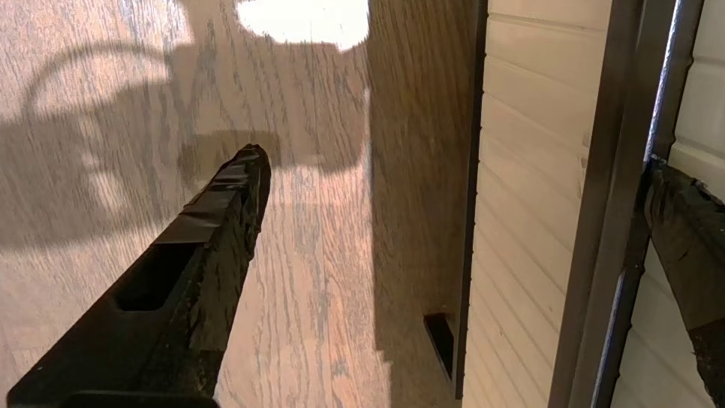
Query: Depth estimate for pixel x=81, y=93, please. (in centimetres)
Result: ~35.6 cm
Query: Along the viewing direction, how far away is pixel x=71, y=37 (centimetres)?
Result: ~34.2 cm
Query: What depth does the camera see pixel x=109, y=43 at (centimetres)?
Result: ~34.6 cm
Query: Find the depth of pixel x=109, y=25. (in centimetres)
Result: ~34.2 cm
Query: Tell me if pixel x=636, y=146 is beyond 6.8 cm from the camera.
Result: Yes
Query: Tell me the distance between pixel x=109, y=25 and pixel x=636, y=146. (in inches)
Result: ~13.6 in
